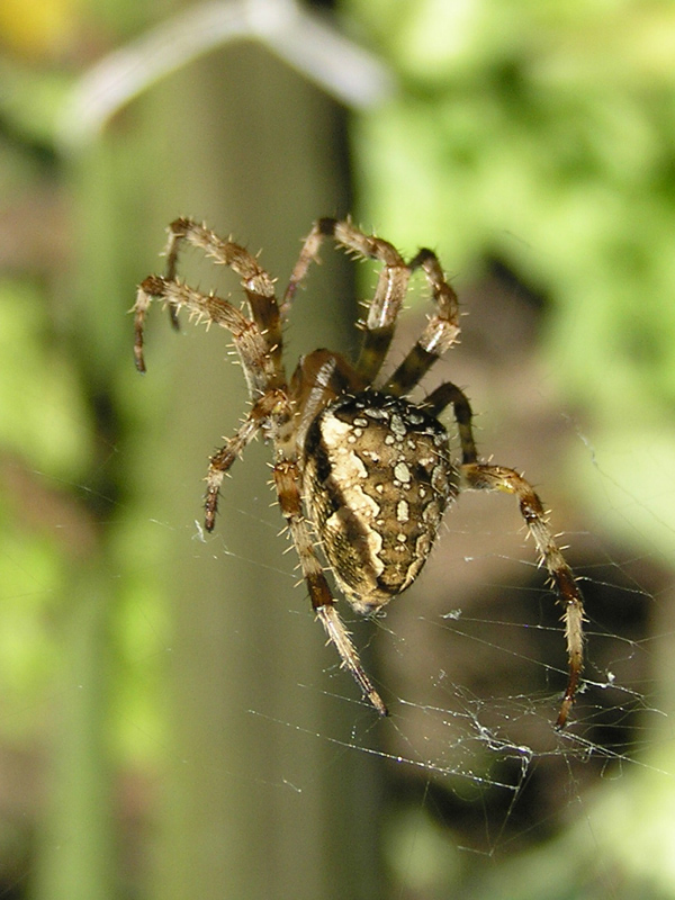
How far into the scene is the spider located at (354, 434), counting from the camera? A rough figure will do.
8 cm

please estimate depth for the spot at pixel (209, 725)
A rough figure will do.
10 cm

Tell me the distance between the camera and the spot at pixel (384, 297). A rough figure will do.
9 cm

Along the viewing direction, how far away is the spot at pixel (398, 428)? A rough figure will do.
8 cm

